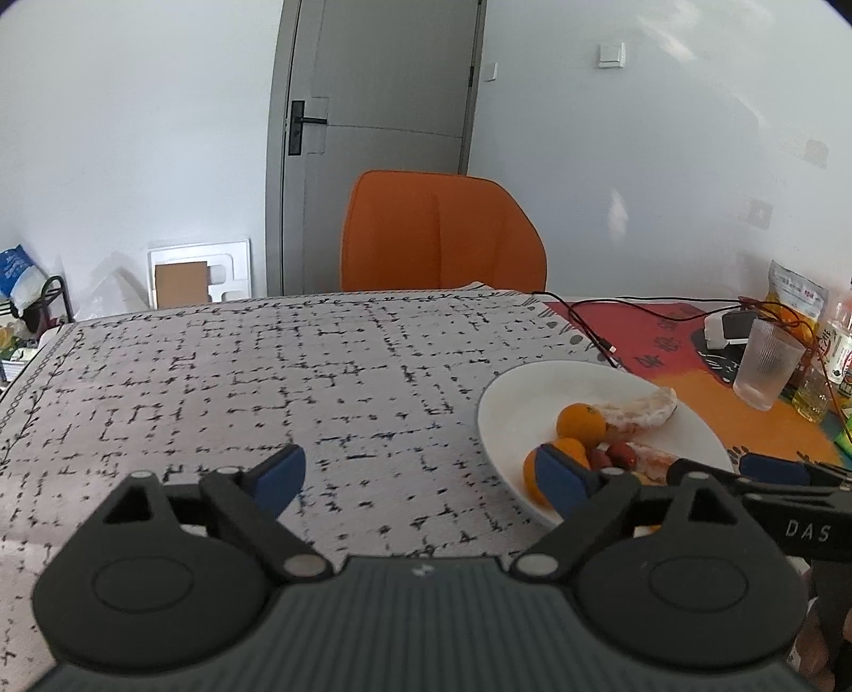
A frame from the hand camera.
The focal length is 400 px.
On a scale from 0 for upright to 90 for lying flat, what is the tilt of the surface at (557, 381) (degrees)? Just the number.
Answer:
52
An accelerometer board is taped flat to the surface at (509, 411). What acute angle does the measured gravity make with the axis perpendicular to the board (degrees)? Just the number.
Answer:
33
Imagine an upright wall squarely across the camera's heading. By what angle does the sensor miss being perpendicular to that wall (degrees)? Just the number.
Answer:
62
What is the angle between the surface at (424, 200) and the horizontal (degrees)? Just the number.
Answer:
60
